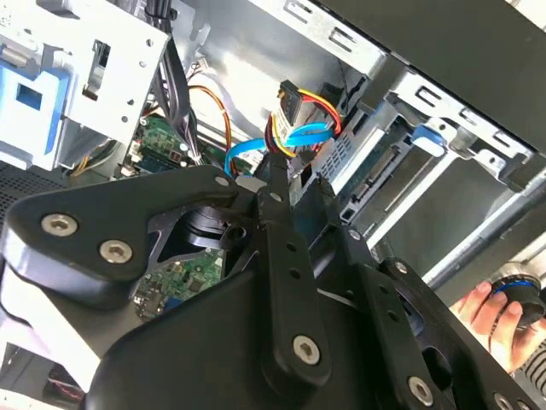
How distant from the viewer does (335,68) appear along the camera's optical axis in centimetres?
30.8

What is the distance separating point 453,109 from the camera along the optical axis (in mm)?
155

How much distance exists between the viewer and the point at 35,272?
62 millimetres

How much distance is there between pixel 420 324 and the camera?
0.336ft

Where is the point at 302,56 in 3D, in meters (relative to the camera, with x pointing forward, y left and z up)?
(0.303, -0.028, 0.132)

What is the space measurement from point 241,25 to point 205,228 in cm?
24.0

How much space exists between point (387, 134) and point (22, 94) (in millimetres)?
188

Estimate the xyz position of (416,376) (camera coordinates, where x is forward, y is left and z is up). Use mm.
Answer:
(69, -30, -35)

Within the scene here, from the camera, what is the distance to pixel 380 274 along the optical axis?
9.9 centimetres

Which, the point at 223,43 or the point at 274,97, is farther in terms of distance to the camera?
the point at 274,97

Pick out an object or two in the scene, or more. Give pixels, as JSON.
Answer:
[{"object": "black wire connector", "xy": [289, 93]}]

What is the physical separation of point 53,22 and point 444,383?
196mm

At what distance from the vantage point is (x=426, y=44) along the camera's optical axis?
0.14 metres

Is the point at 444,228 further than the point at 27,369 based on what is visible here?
No

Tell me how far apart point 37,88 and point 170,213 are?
0.12 m

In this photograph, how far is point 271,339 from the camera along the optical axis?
0.06m

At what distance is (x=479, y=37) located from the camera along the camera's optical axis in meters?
0.14

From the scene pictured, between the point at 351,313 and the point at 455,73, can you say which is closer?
the point at 351,313
